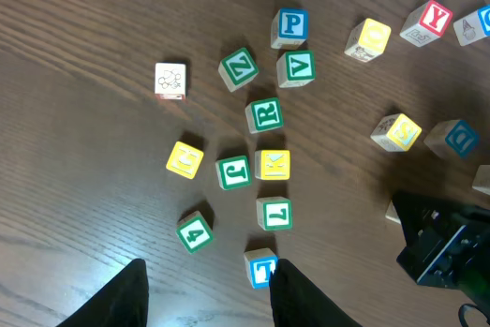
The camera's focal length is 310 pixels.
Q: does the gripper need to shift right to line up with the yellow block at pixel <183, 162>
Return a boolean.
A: False
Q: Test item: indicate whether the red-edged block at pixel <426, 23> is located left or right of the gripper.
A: Right.
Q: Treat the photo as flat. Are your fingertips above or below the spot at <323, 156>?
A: The fingertips appear below the spot at <323, 156> in the photo.
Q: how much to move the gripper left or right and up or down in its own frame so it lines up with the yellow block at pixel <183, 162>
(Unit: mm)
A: Shift 24 millimetres left and 57 millimetres down.
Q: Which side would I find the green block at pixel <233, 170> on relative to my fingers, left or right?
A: right
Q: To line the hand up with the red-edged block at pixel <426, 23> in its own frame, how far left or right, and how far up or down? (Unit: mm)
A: You'd move 233 millimetres right and 70 millimetres up.
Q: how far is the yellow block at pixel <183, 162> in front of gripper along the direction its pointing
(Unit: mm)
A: Still 207 millimetres.
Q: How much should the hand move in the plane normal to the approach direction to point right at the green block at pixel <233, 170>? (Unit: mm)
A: The gripper should go 27 millimetres right and 65 millimetres down.
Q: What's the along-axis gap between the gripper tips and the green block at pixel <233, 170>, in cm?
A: Estimated 20.7 centimetres.
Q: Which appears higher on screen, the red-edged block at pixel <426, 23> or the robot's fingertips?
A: The red-edged block at pixel <426, 23> is higher in the picture.
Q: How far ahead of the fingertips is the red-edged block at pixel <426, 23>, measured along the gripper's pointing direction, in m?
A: Around 0.285 metres forward.
